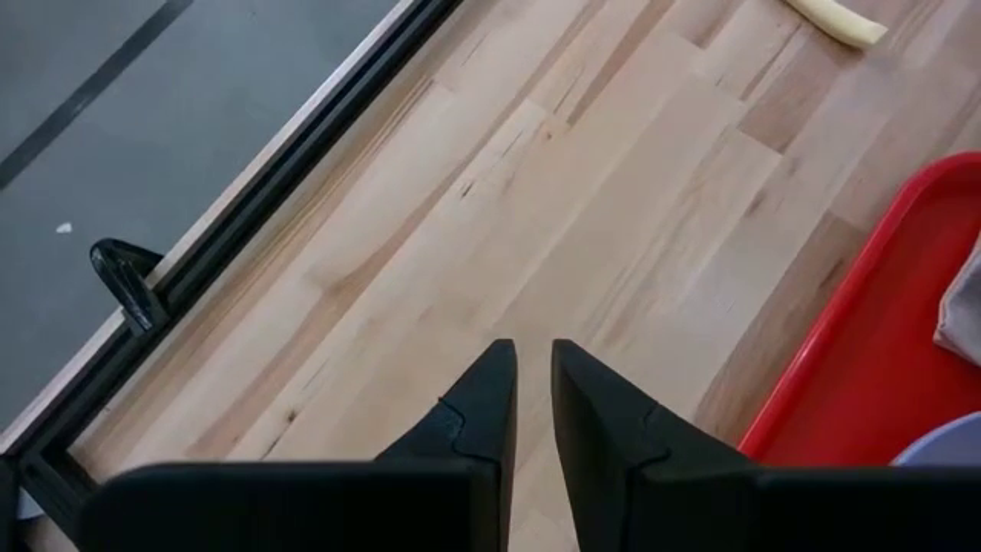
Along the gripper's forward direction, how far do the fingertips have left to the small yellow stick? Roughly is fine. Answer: 12 inches
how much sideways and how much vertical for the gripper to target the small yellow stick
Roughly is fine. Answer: Right by 10 inches, up by 4 inches
